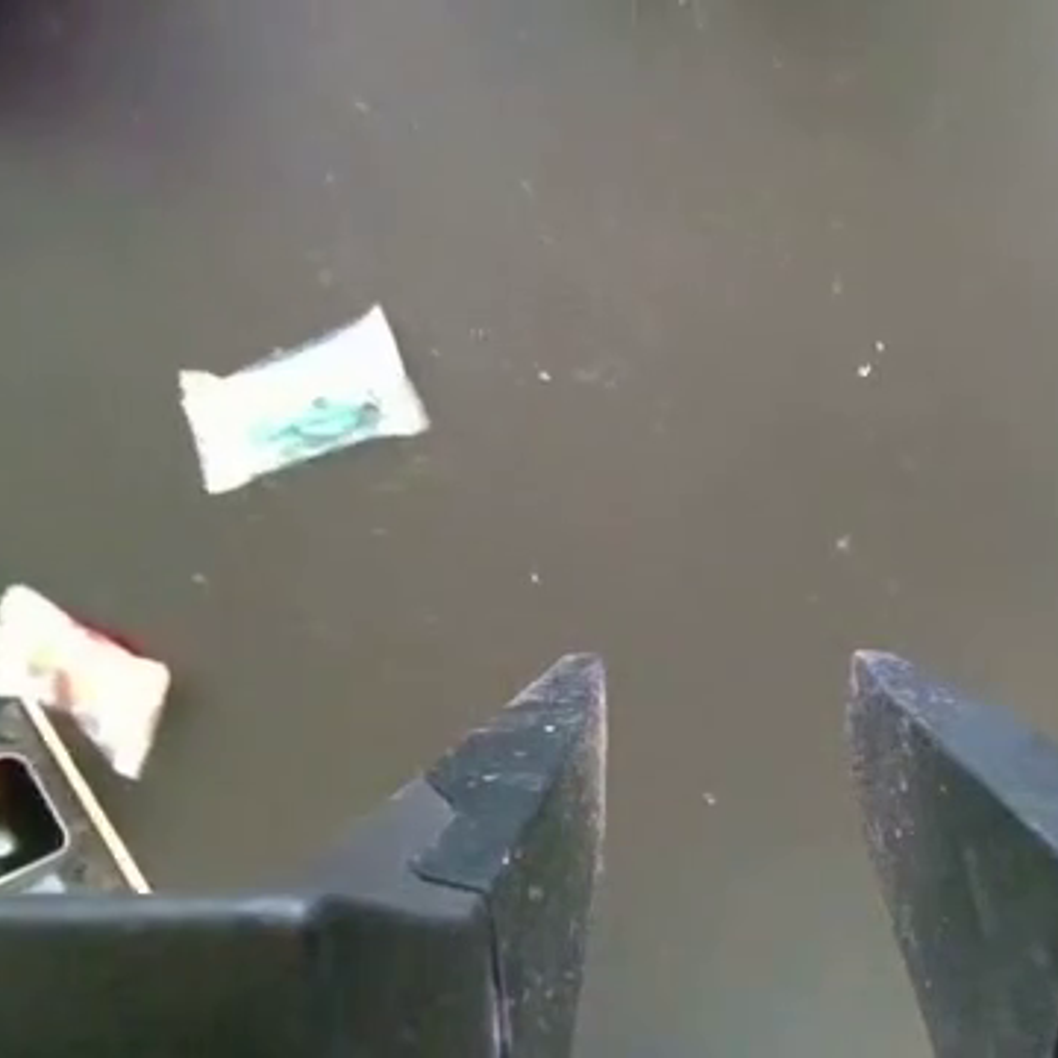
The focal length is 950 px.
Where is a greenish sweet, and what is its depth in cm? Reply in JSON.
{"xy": [301, 404], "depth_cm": 30.3}
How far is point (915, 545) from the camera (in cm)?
25.0
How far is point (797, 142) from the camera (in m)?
0.25
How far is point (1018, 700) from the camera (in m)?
0.25
